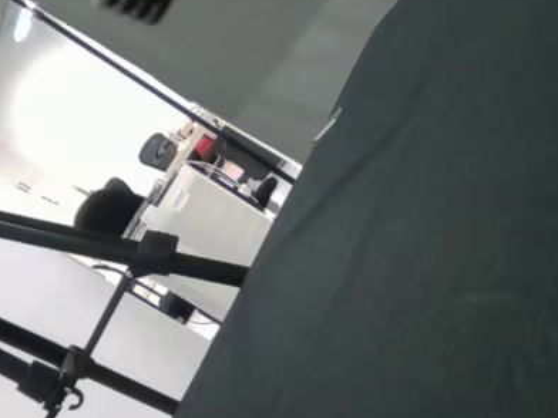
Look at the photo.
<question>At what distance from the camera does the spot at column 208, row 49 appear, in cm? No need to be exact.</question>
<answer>215 cm</answer>
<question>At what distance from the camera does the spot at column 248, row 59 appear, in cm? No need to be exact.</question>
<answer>214 cm</answer>
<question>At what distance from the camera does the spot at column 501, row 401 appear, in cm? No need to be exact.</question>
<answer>23 cm</answer>
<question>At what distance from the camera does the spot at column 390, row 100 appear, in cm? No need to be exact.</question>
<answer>61 cm</answer>
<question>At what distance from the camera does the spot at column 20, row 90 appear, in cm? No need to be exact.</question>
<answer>777 cm</answer>
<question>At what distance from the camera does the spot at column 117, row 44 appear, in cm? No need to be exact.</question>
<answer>221 cm</answer>
